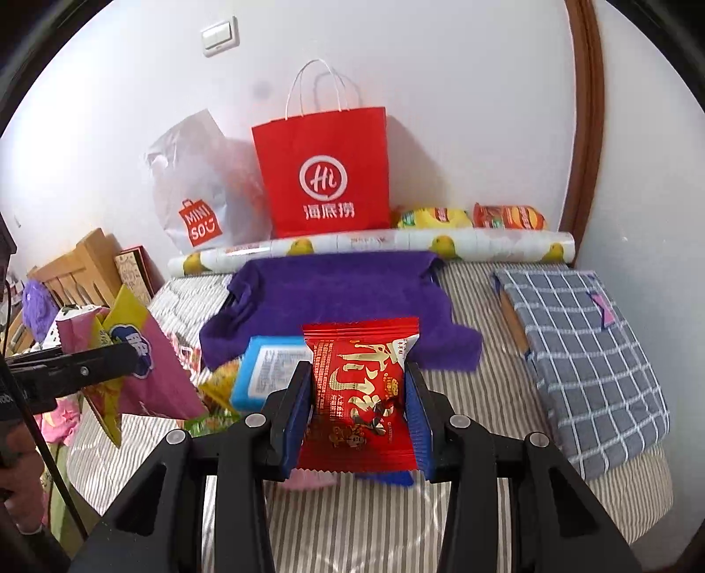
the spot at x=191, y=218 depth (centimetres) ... 46.9
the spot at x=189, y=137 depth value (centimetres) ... 34.4
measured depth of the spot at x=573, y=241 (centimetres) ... 41.6
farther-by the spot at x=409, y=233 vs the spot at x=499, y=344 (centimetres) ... 12.6
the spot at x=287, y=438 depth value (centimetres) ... 7.2
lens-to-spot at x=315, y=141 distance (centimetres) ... 39.2
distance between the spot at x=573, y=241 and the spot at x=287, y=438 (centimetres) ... 59.7
